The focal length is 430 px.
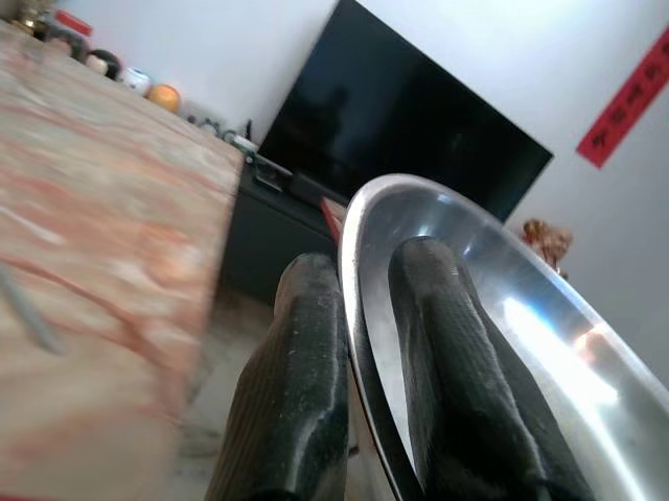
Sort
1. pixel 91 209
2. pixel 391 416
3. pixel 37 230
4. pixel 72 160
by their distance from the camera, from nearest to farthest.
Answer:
pixel 391 416
pixel 37 230
pixel 91 209
pixel 72 160

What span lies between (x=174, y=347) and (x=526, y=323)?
21.2cm

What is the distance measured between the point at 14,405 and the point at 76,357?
0.042 m

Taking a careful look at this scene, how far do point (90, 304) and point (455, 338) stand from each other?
10.41 inches

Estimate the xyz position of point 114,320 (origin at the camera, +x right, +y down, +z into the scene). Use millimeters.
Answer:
(-140, 45, 262)

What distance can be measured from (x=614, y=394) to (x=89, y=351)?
26.6 centimetres

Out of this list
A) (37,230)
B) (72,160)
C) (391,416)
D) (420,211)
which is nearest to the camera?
(391,416)

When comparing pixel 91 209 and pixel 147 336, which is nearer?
pixel 147 336

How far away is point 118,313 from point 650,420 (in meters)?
0.292

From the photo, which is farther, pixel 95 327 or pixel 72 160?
pixel 72 160

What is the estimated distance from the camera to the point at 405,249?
0.096 metres

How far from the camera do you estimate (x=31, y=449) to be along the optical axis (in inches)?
6.74

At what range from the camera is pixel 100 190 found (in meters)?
0.400

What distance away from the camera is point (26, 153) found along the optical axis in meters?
0.376

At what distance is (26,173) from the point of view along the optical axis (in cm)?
34.9

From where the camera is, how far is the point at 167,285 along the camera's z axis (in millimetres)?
330

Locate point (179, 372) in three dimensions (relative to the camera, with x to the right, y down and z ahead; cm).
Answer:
(-9.8, 7.5, 25.7)

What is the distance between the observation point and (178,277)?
34.9cm

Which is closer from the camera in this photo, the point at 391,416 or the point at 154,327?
the point at 391,416

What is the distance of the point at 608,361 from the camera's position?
0.201 m

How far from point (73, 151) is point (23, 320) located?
280 mm

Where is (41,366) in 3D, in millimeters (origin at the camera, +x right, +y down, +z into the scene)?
(-145, 57, 205)

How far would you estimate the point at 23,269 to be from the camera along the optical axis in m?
0.253
